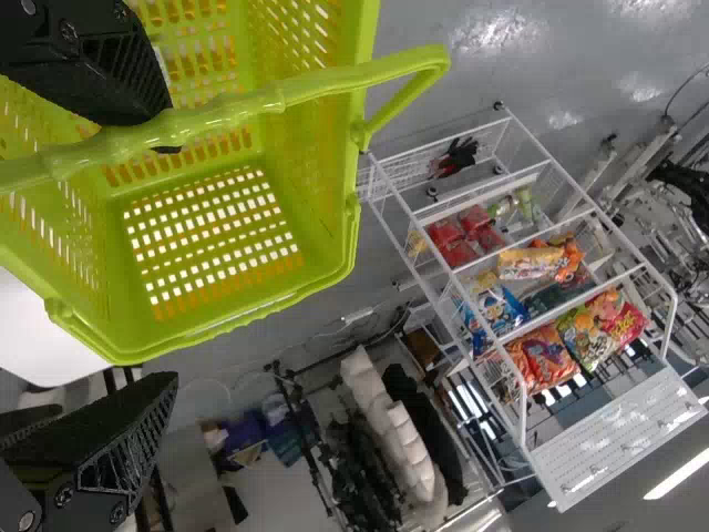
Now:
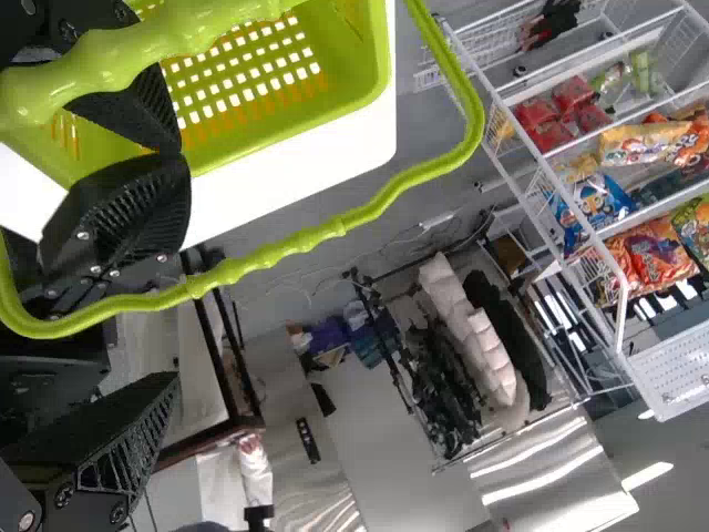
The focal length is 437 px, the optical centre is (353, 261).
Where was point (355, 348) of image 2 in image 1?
[272, 445]
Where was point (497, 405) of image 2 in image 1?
[417, 501]
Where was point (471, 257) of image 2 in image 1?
[389, 350]
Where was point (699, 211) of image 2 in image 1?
[576, 319]
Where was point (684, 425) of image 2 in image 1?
[587, 511]
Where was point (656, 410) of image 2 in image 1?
[557, 501]
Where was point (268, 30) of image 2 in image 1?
[258, 216]
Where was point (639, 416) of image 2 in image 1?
[548, 505]
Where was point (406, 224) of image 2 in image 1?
[329, 318]
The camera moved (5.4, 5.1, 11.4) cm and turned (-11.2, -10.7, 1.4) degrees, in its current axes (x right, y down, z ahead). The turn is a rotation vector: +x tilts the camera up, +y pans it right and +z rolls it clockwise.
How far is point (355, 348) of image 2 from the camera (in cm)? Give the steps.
Match in image 1: (272, 445)
Lens distortion: small
Corrected for the turn = (272, 445) rotated by (11.2, 10.7, -1.4) degrees = (360, 350)
Shift in x = 360 - 355 = 5 px, too small to triangulate
Depth by eye ≈ 422.0 cm
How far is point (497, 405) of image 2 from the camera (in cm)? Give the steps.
Match in image 1: (417, 501)
Lens distortion: small
Corrected for the turn = (417, 501) rotated by (11.2, 10.7, -1.4) degrees = (500, 405)
Shift in x = 500 - 497 = 3 px, too small to triangulate
Depth by eye ≈ 316.5 cm
